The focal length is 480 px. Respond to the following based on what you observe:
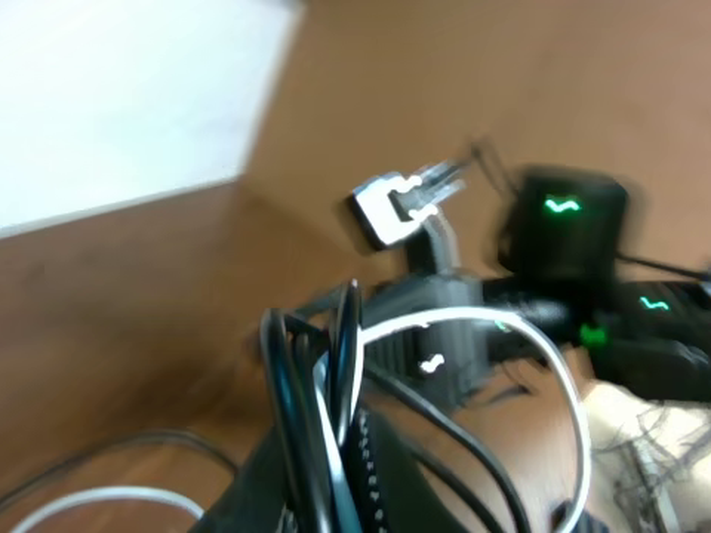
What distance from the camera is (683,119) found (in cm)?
74.5

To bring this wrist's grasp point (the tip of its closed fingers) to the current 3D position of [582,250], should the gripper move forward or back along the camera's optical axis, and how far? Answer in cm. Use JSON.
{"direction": "forward", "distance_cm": 19.4}

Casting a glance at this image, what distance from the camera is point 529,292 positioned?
304mm

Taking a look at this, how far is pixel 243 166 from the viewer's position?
1.012m

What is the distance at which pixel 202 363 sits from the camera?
53.9 centimetres

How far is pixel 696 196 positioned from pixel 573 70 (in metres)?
0.274

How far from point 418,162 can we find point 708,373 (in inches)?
26.21

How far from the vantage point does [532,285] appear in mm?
301

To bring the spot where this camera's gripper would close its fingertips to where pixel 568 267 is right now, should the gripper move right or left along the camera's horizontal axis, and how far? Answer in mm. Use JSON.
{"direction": "right", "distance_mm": 132}

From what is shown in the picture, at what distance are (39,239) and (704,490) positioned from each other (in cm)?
294.2

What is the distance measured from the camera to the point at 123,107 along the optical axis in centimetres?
61.8

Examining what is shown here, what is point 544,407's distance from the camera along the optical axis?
0.825 m

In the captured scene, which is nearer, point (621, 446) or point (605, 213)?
point (605, 213)

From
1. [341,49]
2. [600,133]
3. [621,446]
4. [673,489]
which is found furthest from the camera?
[621,446]

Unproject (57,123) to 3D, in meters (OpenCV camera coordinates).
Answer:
(-0.347, -0.166, 0.539)

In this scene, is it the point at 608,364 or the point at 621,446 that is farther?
the point at 621,446

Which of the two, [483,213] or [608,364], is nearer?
[608,364]

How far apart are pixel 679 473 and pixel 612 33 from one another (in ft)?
8.247

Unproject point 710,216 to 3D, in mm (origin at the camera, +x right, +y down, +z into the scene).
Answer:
(552, -78, 772)

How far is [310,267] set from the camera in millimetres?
858

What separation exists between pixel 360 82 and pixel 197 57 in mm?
302

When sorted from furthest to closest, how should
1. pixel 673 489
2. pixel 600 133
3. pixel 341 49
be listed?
pixel 673 489
pixel 341 49
pixel 600 133

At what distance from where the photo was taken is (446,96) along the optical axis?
33.01 inches

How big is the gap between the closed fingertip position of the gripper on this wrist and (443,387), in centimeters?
15.9

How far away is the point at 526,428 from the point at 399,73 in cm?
62.5

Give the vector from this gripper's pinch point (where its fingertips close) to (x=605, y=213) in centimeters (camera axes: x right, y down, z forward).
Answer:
(14.8, -6.4, 18.7)

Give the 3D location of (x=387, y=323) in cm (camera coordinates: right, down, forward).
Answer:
(1.5, 2.7, 23.3)
